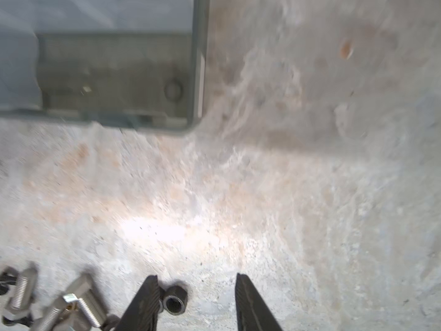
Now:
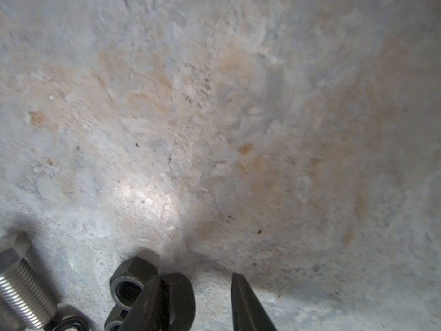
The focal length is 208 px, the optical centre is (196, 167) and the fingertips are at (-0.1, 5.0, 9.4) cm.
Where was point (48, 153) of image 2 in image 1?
[101, 234]
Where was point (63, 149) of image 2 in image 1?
[108, 231]
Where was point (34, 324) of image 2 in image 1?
[96, 324]
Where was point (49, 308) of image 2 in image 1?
[102, 316]
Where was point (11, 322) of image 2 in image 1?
[84, 324]
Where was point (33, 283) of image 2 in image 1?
[94, 301]
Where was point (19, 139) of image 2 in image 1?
[87, 228]
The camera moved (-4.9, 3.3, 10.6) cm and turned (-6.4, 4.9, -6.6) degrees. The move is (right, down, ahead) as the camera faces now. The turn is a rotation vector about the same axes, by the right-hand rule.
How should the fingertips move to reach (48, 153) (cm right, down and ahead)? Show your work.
Same point in image 1: (101, 234)
Lens distortion: small, but non-square pixels can throw off triangulation
Depth by eye ≈ 9.8 cm
Right of the camera = (x − centre x) × depth / focal length = (48 − 196) × 9.8 / 208 = -7.0 cm
Down from the camera = (y − centre y) × depth / focal length = (153 − 167) × 9.8 / 208 = -0.7 cm
From the fingertips = (right, down, depth) − fingertips = (-7.0, -0.7, 9.8) − (-0.1, 5.0, 9.4) = (-6.9, -5.7, 0.4) cm
Between the fingers? no
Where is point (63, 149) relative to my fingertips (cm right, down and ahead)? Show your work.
Same point in image 1: (108, 231)
Lens distortion: small, but non-square pixels can throw off triangulation
Depth by eye ≈ 9.7 cm
Right of the camera = (x − centre x) × depth / focal length = (63 − 196) × 9.7 / 208 = -6.2 cm
Down from the camera = (y − centre y) × depth / focal length = (149 − 167) × 9.7 / 208 = -0.8 cm
From the fingertips = (right, down, depth) − fingertips = (-6.2, -0.8, 9.7) − (-0.1, 5.0, 9.4) = (-6.1, -5.8, 0.3) cm
Between the fingers? no
